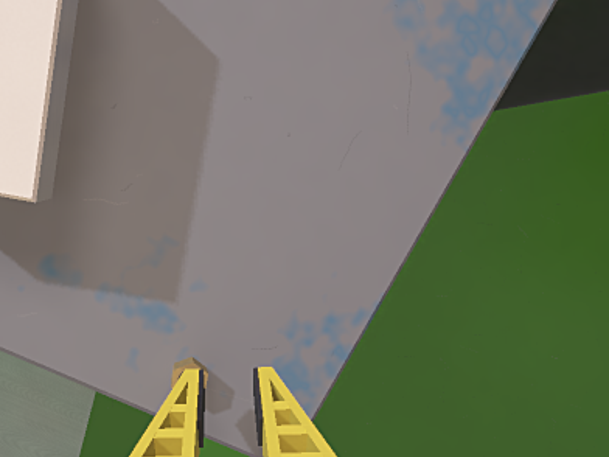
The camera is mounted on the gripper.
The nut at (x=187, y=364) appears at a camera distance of 13.5 cm.
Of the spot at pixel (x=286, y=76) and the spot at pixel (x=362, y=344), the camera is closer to the spot at pixel (x=286, y=76).
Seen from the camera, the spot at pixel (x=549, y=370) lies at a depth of 135.4 cm.
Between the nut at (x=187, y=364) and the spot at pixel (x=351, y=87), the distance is 8.8 cm.
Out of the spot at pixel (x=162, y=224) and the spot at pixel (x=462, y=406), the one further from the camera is the spot at pixel (x=462, y=406).
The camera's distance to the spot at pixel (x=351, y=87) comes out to 14.6 cm.
